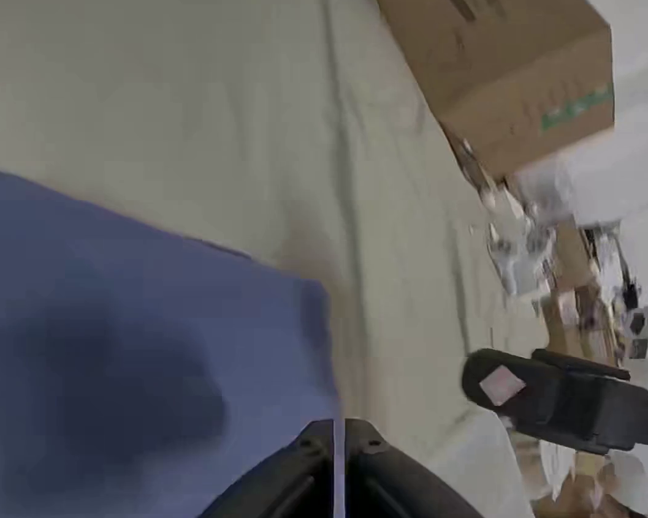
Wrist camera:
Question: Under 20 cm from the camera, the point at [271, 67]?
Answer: no

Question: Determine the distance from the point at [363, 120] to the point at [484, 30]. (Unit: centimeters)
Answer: approximately 58.2 cm

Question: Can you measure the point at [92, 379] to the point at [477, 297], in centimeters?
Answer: approximately 52.8 cm

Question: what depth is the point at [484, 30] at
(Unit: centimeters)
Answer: approximately 68.9 cm

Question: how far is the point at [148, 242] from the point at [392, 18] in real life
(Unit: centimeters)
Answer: approximately 105.7 cm

